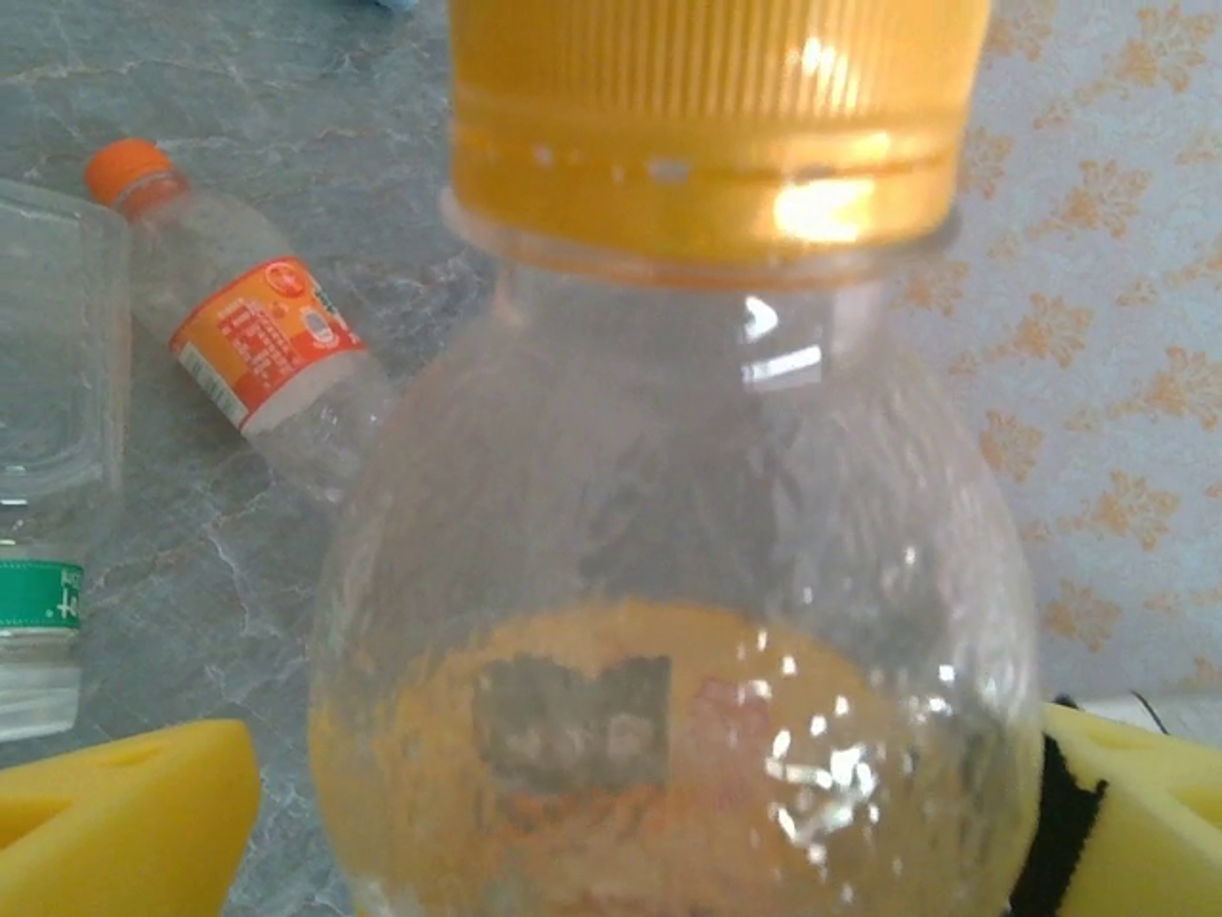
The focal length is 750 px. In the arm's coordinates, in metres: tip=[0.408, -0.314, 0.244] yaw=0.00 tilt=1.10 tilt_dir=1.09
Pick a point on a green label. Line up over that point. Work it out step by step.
Green label: at (39, 595)
Spot straight below the gripper: (160, 794)
Error right in the picture ≈ -0.053 m
Error up in the picture ≈ 0.048 m
Picture right, in the arm's axes = (cos(yaw), sin(yaw)) = (cos(0.00), sin(0.00)) = (1.000, 0.000)
Picture up, in the arm's axes = (-sin(yaw), cos(yaw)) = (0.000, 1.000)
Move = error right × picture right + error up × picture up = -0.053 × (1.000, 0.000) + 0.048 × (0.000, 1.000) = (-0.053, 0.048) m
New position = tip + move = (0.408, -0.314) + (-0.053, 0.048) = (0.355, -0.266) m
Length of the move = √((-0.053)² + 0.048²) = 0.072 m
Already lined up (within 0.02 m)? 0.072 ≥ 0.02, so no
